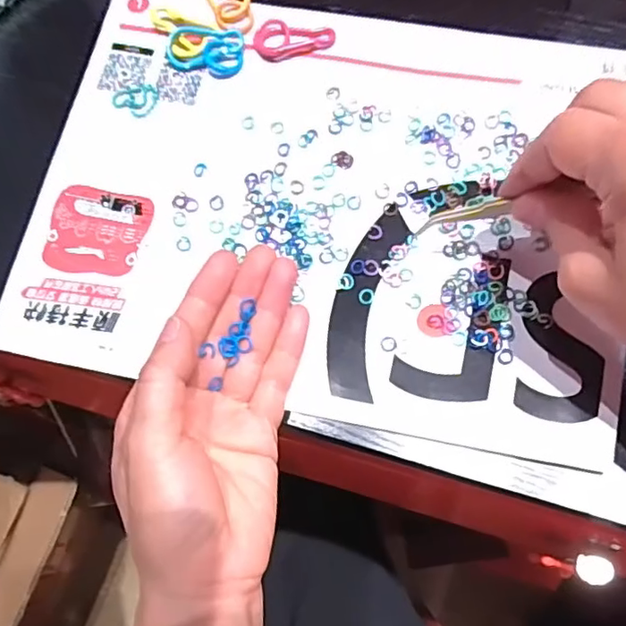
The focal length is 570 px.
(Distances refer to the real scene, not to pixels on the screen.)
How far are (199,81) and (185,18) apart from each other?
0.140 feet

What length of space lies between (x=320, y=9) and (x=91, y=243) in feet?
0.64

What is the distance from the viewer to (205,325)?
276 mm

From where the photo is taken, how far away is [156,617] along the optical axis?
21.5cm

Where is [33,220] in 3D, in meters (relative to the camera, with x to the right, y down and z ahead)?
(-0.152, -0.044, 0.340)

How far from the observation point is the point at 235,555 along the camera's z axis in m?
0.23

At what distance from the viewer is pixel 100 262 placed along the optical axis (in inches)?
12.97

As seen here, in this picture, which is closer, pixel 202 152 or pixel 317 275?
pixel 317 275

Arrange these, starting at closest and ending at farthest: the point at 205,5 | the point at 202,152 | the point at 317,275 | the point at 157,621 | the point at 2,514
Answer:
the point at 157,621 → the point at 317,275 → the point at 202,152 → the point at 205,5 → the point at 2,514

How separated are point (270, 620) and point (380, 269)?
35.0cm

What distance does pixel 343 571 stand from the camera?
48.8cm

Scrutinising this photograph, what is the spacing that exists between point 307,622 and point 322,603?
0.02m

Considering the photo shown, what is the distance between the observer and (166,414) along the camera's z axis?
23.4 centimetres

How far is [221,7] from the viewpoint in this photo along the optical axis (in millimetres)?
388

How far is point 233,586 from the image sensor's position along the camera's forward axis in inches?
9.08

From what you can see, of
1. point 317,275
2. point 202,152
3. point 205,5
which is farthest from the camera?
point 205,5

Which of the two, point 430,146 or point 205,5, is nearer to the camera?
point 430,146

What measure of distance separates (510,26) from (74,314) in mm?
300

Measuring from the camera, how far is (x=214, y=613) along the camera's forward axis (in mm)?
224

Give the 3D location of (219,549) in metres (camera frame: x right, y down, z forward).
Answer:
(-0.040, 0.102, 0.228)

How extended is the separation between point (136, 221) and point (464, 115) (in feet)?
0.63

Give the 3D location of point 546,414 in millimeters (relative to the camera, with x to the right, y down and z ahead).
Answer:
(117, 52, 273)

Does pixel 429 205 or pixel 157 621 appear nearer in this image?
pixel 157 621
